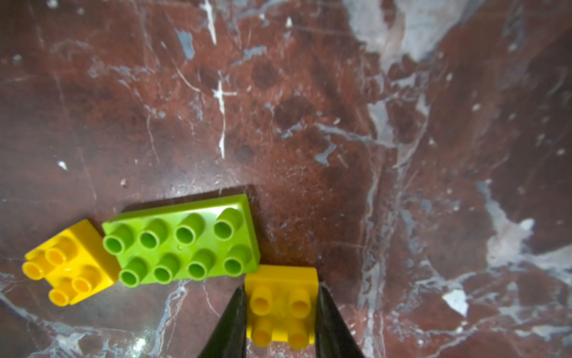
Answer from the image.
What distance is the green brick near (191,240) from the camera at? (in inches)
3.2 inches

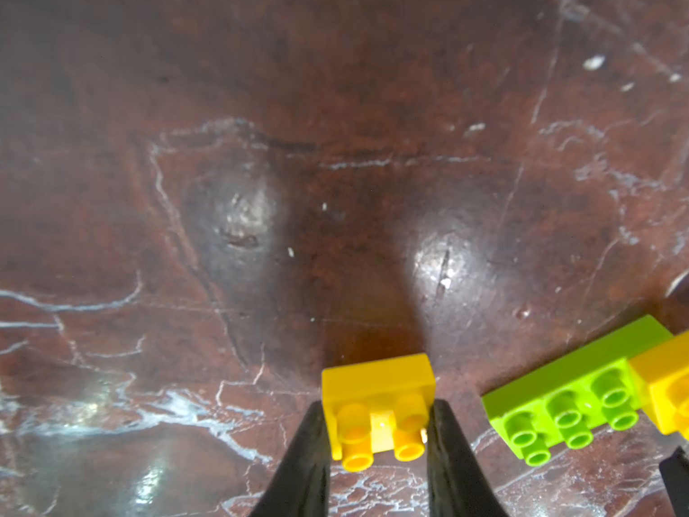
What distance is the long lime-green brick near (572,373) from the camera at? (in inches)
4.0 inches

